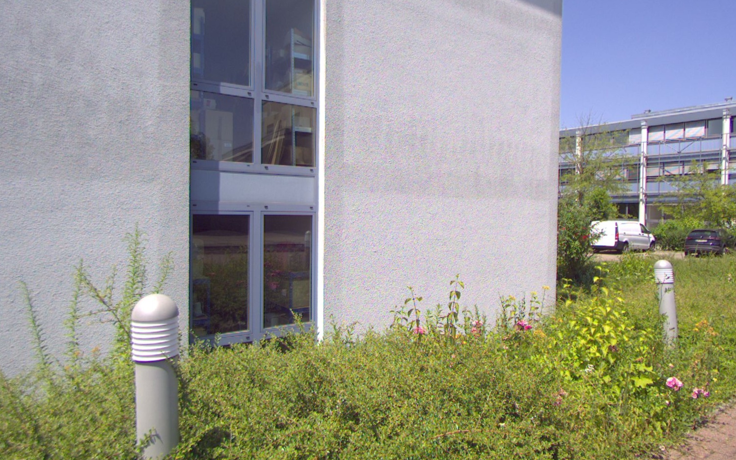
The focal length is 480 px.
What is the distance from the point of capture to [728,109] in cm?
3703

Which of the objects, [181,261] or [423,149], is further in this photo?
[423,149]

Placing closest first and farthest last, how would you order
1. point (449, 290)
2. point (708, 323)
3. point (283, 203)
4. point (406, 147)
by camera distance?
point (708, 323)
point (283, 203)
point (406, 147)
point (449, 290)

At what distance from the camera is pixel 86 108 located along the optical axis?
531 centimetres

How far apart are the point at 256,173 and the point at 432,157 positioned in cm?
312

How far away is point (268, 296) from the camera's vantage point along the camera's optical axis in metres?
9.30

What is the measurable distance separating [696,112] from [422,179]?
4054cm

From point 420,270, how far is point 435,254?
415mm

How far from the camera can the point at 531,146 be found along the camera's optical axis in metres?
9.82

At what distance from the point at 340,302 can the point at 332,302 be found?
137mm

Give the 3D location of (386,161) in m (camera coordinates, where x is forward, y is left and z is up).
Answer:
(7.68, -0.29, 1.05)

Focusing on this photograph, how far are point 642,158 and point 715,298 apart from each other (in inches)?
1614

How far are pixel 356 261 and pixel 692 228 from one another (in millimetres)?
24801

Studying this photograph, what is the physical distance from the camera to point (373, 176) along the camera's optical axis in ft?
25.0

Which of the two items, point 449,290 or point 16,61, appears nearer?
point 16,61

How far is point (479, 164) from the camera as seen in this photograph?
8.91 meters

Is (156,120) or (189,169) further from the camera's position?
(189,169)

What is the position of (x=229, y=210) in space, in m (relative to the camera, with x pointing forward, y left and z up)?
(6.43, 1.84, 0.25)

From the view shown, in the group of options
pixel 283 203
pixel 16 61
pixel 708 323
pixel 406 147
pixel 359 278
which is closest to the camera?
pixel 16 61

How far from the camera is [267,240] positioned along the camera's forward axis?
8758 mm

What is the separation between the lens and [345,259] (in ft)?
23.9

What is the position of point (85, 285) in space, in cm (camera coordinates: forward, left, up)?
(542, 315, -59)

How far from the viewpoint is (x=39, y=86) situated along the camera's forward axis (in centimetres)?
505
